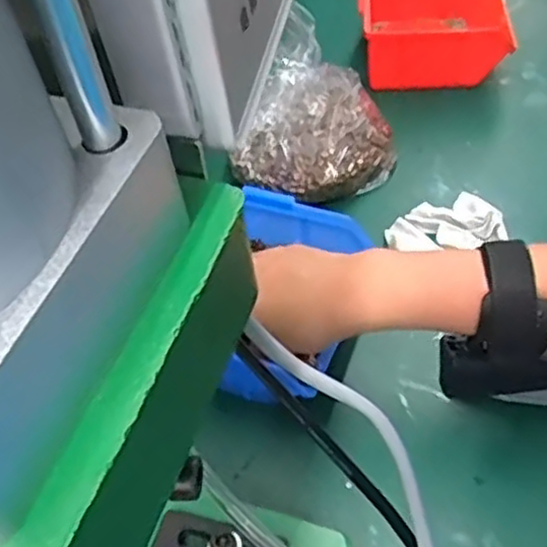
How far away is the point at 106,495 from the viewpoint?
0.118 metres

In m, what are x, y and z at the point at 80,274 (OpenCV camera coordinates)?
(-0.036, 0.000, 0.136)

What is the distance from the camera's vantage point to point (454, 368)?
38.4 centimetres

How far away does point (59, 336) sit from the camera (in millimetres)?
130

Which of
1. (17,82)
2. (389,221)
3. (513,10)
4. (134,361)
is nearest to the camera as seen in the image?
(17,82)

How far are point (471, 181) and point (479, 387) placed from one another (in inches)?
8.67

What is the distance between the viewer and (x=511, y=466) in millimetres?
414

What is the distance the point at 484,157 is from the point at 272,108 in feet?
0.594

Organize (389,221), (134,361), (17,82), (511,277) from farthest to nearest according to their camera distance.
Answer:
1. (389,221)
2. (511,277)
3. (134,361)
4. (17,82)

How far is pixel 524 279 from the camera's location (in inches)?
13.10

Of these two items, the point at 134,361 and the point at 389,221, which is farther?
the point at 389,221

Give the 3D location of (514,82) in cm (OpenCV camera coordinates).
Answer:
(22.2, -17.6, 63.3)

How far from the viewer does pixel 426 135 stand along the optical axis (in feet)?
1.936

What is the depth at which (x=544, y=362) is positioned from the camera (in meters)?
0.378

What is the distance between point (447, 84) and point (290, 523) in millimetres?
423

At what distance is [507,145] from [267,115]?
0.204 meters

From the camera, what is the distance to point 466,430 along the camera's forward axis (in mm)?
425

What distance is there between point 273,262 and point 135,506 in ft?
0.904

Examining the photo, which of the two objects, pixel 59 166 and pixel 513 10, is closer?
pixel 59 166

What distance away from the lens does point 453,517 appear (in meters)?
0.396

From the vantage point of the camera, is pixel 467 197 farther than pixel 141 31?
Yes

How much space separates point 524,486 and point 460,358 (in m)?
0.093

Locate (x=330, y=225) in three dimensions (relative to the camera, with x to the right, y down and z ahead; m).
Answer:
(0.038, -0.032, 0.468)
